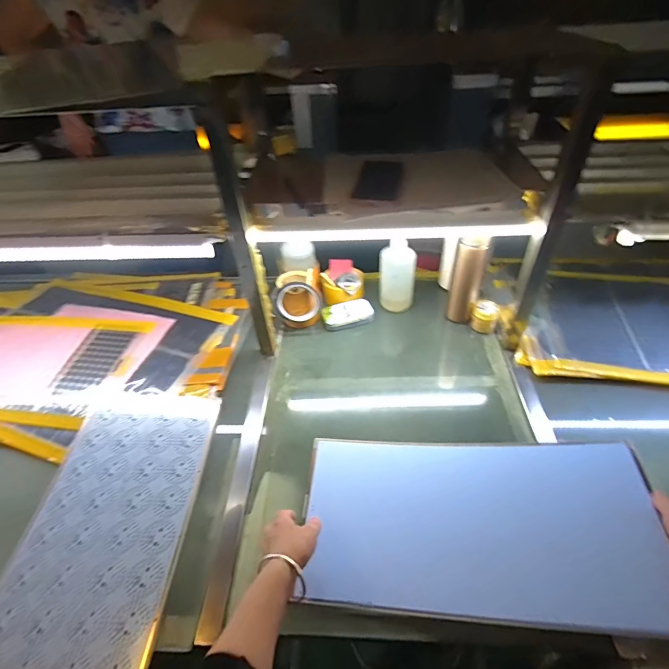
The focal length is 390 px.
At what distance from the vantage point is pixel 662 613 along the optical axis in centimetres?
46.0

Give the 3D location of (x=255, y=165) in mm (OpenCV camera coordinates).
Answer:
(-161, -343, 799)

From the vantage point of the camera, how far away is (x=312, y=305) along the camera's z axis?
34.52 inches

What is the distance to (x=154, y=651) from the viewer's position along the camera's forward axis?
49.2 centimetres

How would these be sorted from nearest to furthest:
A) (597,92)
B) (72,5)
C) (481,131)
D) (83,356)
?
(597,92) → (83,356) → (72,5) → (481,131)

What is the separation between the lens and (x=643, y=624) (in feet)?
1.50

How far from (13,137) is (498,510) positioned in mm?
2781

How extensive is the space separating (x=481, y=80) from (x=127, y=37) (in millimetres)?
1342

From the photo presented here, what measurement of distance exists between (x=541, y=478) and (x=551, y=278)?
2.008 feet

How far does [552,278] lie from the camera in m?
1.01

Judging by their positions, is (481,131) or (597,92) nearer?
(597,92)

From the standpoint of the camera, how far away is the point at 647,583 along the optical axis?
1.589ft

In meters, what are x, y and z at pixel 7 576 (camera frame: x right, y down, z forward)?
(-0.461, 0.342, 0.556)

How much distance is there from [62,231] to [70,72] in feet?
3.47

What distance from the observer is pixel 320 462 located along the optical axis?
658 mm

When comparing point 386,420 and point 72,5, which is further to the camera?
point 72,5

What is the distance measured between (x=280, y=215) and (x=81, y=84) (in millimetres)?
1202

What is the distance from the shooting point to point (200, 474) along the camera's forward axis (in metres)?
0.66

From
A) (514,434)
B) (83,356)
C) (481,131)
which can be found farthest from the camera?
(481,131)

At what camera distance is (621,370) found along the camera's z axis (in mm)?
768

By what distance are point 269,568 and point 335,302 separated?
655mm

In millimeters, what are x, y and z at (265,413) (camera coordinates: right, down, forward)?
(-130, 150, 745)
